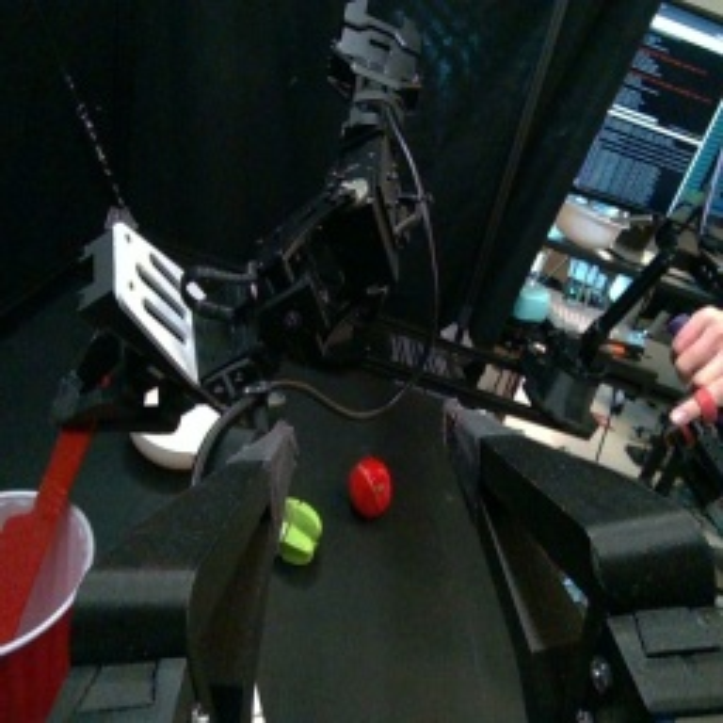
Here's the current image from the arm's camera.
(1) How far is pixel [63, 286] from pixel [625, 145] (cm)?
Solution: 124.0
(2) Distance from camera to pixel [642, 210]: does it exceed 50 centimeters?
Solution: yep
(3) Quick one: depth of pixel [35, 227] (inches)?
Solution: 25.5
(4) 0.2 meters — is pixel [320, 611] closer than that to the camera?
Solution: nope
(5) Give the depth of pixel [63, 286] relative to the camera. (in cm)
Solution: 68.3
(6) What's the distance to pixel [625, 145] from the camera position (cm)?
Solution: 109.7
